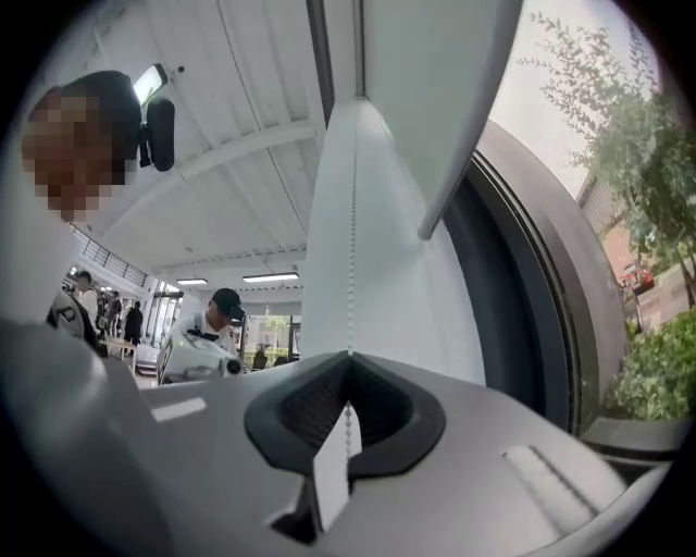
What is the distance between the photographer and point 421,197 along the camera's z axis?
0.278m

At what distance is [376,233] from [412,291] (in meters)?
0.104

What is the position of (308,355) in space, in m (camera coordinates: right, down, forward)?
(-0.050, 0.095, 0.183)

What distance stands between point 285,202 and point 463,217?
2.078 m

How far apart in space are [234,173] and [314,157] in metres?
0.918

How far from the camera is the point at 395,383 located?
70mm

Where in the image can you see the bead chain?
(352, 250)

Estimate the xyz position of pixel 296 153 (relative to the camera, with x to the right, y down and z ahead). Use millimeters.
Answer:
(-511, -1159, 1303)

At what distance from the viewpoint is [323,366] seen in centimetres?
8.8

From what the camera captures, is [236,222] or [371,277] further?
[236,222]

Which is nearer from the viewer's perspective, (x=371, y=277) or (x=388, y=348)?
(x=388, y=348)

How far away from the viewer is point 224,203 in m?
1.736

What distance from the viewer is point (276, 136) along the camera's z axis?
1.014 metres

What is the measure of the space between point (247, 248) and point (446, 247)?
3.199 metres

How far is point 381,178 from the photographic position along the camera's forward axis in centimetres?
30.6

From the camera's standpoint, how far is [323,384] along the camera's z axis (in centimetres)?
7.8

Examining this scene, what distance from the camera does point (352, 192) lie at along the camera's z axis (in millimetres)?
290
